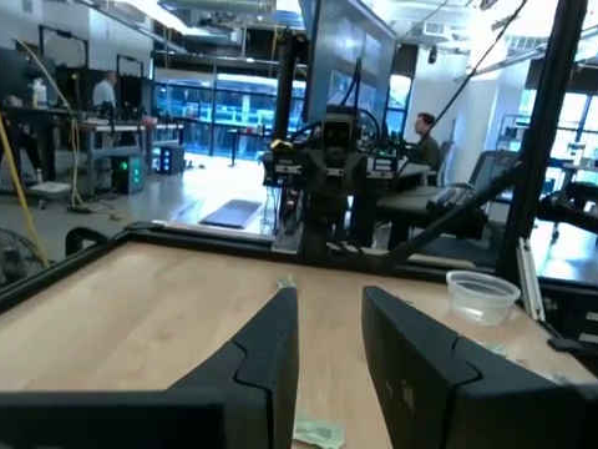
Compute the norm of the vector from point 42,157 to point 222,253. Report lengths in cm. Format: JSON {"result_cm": 433.6}
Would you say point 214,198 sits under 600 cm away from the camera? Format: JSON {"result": true}
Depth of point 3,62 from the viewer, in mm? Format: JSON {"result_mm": 3975}
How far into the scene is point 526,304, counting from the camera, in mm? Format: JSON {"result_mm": 670}
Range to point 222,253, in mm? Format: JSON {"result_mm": 772}
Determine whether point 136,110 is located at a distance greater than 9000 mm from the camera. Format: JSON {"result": false}
